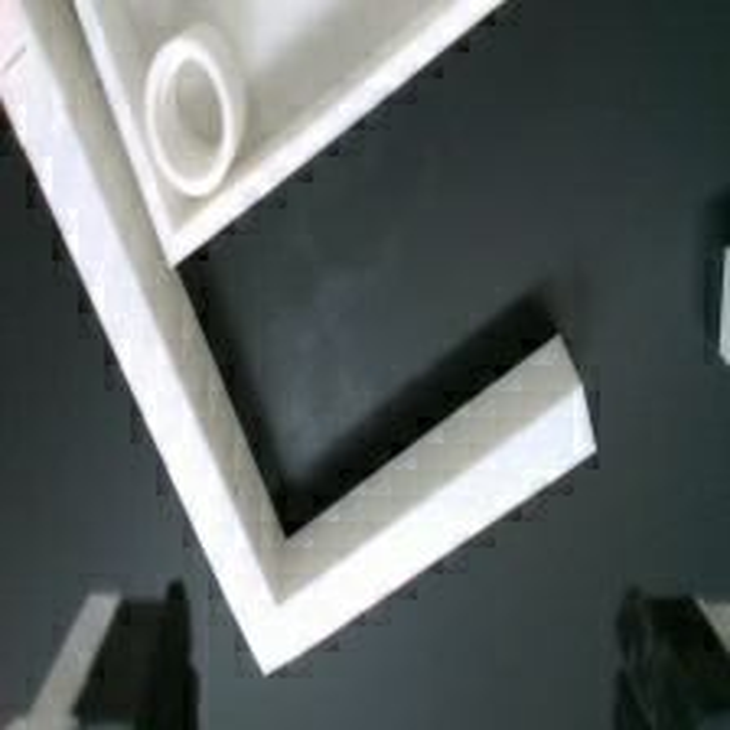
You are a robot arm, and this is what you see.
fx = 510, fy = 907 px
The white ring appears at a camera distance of 20 centimeters.
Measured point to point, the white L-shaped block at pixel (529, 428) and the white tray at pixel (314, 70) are 13 centimeters apart.
